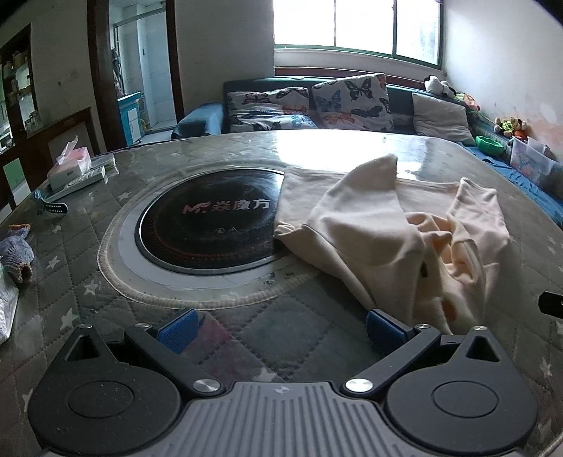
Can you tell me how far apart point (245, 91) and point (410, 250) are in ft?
6.405

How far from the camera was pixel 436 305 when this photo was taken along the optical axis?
0.142 meters

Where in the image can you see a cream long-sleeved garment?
(393,225)

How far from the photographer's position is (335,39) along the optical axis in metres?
2.035

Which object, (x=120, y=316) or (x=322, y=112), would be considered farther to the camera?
(x=322, y=112)

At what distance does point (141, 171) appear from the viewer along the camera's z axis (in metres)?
0.419

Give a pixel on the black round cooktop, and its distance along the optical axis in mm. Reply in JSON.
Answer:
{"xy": [208, 221], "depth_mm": 291}

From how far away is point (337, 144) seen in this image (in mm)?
483

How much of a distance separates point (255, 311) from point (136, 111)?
3624mm

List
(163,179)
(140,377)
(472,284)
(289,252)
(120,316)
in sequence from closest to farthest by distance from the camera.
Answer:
(140,377), (472,284), (120,316), (289,252), (163,179)

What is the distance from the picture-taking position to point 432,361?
0.265 ft

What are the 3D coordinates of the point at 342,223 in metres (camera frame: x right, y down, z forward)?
(0.054, -0.021, 0.230)

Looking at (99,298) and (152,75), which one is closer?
(99,298)

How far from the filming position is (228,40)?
1497mm

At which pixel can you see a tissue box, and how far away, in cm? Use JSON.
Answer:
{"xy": [71, 165], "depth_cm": 38.5}

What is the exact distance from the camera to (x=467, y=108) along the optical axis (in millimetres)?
1710

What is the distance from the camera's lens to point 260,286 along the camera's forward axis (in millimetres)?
211

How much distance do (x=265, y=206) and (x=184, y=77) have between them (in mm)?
2004

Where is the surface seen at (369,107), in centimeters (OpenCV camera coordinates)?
(65.1, -104.8, 167.8)

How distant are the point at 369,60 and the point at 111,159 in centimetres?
267.7
